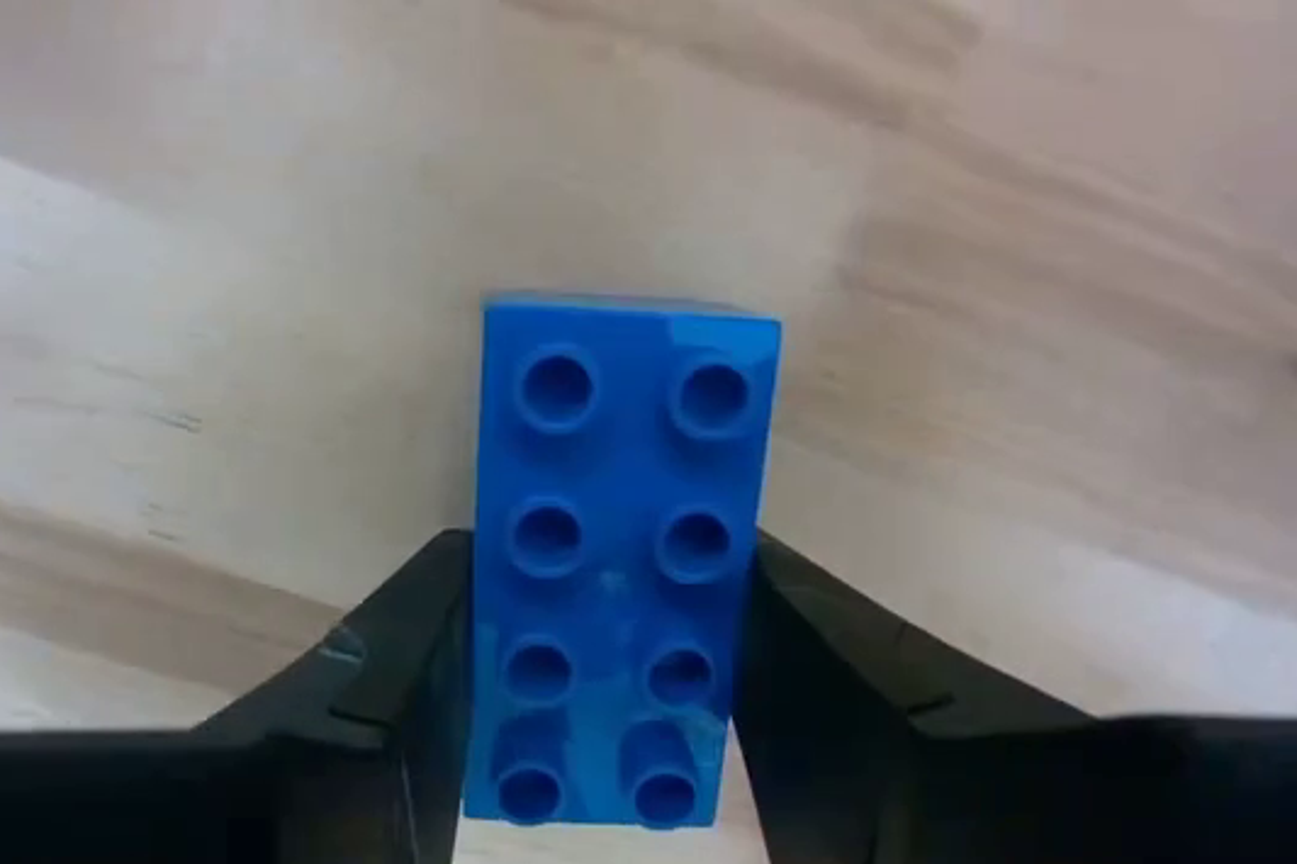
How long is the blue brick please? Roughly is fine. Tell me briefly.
Probably 0.06 m.
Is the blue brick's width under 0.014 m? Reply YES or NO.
NO
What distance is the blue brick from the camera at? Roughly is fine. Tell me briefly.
Close to 0.09 m.
